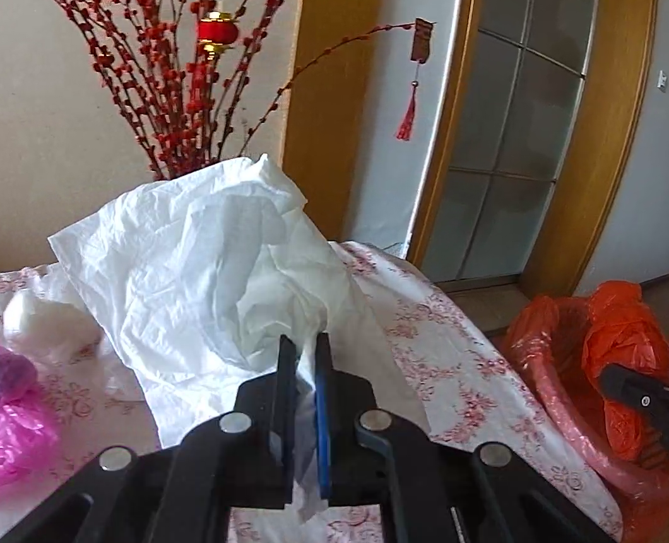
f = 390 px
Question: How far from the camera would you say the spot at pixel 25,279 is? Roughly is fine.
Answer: It's 0.27 m away.

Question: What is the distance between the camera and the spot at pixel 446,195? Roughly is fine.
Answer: Depth: 1.38 m.

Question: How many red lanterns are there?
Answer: One

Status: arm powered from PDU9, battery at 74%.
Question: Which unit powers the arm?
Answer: PDU9

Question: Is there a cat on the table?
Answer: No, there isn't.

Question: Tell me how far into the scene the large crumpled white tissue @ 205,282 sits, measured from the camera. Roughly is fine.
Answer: Roughly 0.12 m.

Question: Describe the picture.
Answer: A black gripper holds a crumpled white sheet or bag over a table with a floral cloth, with red decorative branches behind it and red plastic bags to the right.

